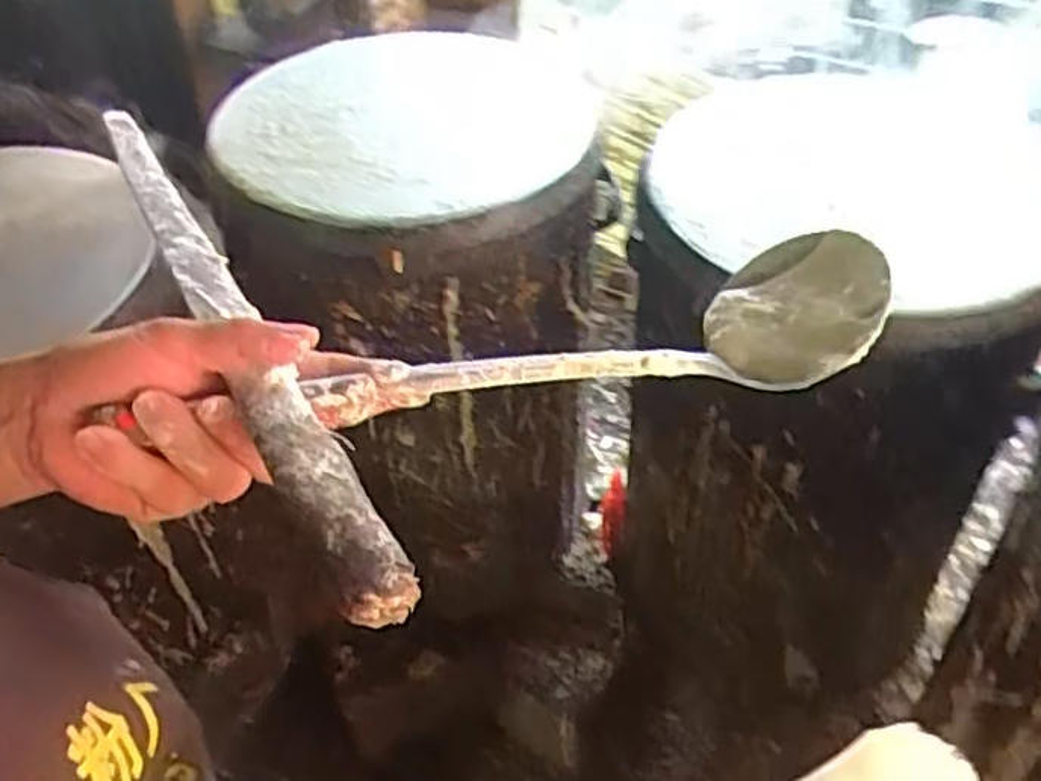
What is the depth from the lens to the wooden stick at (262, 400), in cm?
42.7
